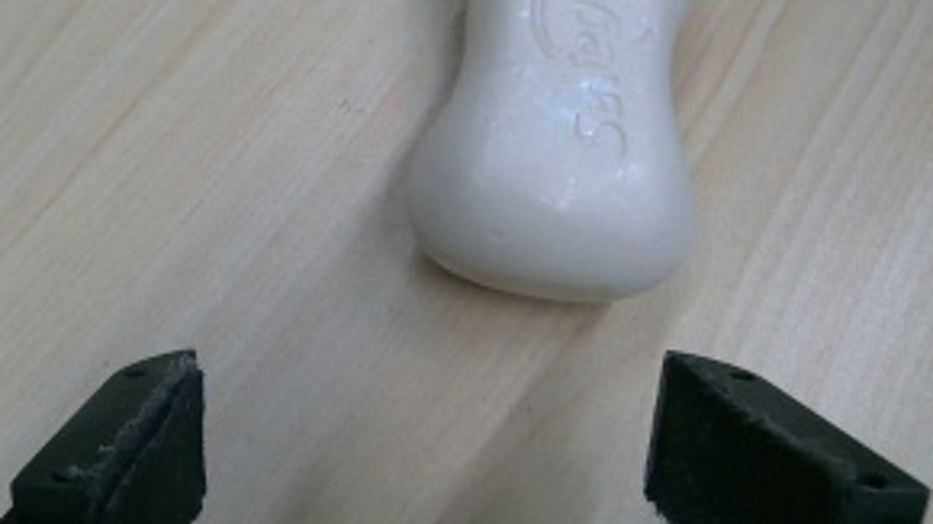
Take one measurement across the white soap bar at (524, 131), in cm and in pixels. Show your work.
True size ~ 4.3 cm
Edge pixels: (430, 129), (678, 136)
Size in the image = sqrt((678 - 430)**2 + (136 - 129)**2) = 248 px
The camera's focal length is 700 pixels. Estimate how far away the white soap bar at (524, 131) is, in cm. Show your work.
Depth = focal length * true size / size in the image = 700 * 4.3 / 248 = 12.1 cm
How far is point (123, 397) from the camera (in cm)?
8.3
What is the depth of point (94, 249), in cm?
14.8
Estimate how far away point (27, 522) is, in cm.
6.6
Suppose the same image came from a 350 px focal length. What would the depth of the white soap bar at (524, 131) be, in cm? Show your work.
Depth = focal length * true size / size in the image = 350 * 4.3 / 248 = 6.1 cm
